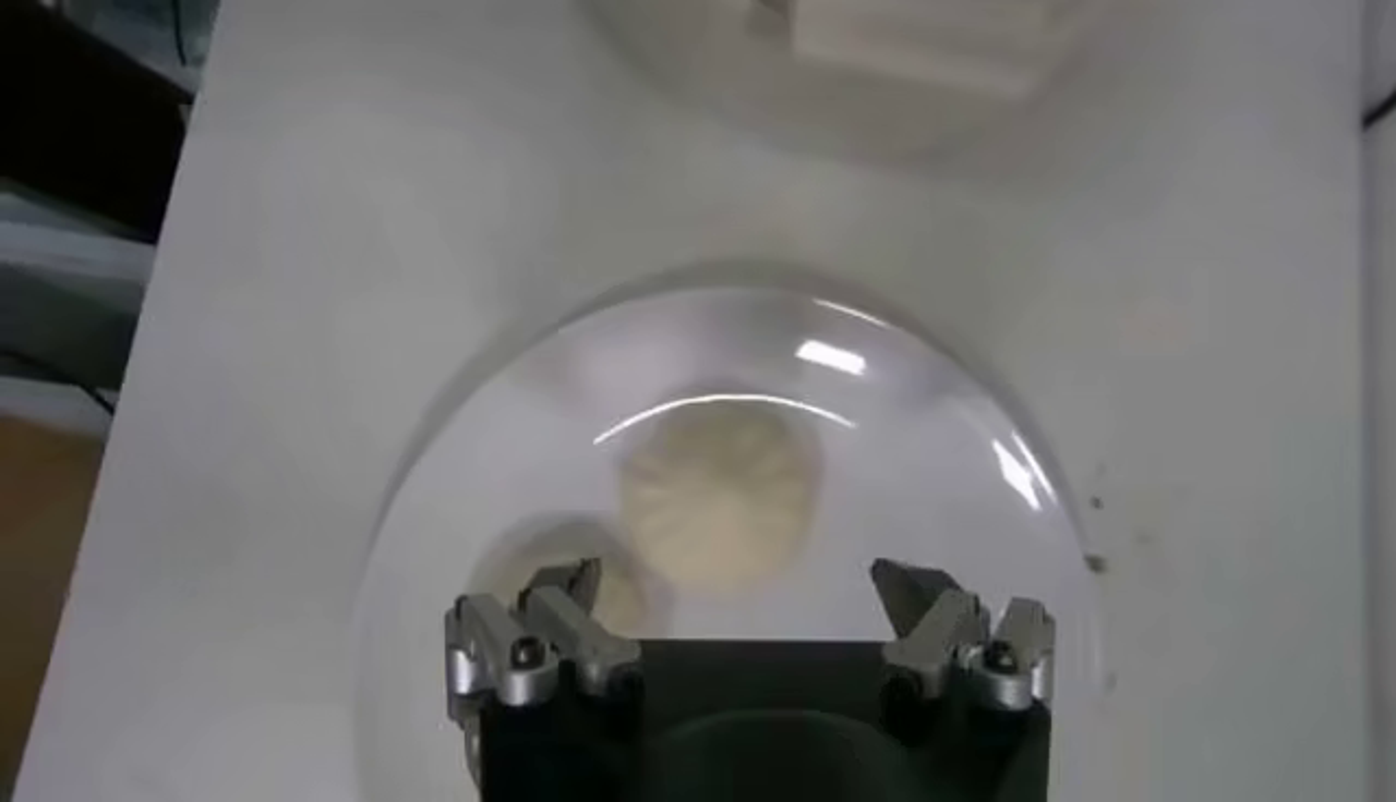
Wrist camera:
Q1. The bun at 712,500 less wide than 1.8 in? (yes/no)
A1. no

